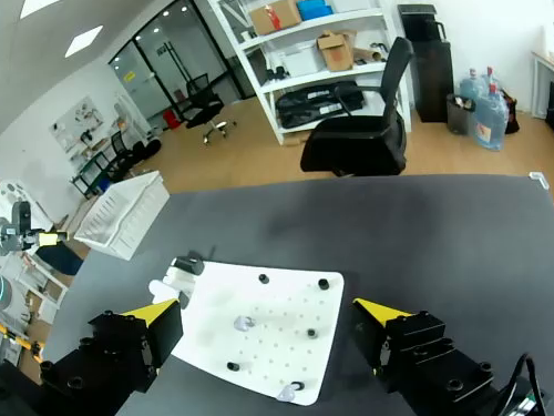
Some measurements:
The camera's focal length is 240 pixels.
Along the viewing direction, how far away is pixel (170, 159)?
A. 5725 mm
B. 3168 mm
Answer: B. 3168 mm
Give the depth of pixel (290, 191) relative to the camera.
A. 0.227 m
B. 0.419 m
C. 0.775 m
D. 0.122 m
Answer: B. 0.419 m
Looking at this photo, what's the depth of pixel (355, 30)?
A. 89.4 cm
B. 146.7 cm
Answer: B. 146.7 cm
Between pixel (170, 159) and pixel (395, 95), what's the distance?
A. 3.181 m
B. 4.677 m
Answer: A. 3.181 m
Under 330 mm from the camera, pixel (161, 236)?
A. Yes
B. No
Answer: B. No
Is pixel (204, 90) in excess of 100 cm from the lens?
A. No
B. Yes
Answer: B. Yes
